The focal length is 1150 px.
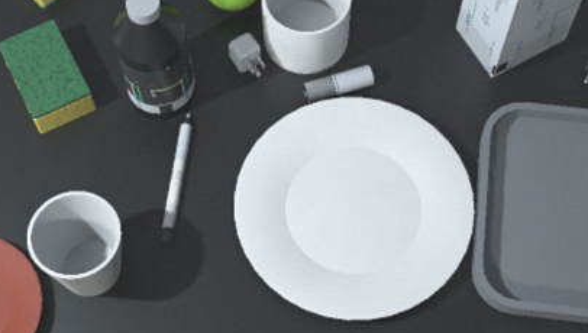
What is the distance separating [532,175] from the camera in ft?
3.777

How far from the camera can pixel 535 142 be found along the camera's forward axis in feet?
3.826

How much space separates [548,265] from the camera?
1.113 metres

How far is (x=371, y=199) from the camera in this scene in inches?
44.90

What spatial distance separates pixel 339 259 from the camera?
1.115m

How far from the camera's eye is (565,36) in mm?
1212

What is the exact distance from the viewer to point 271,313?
1.097 meters
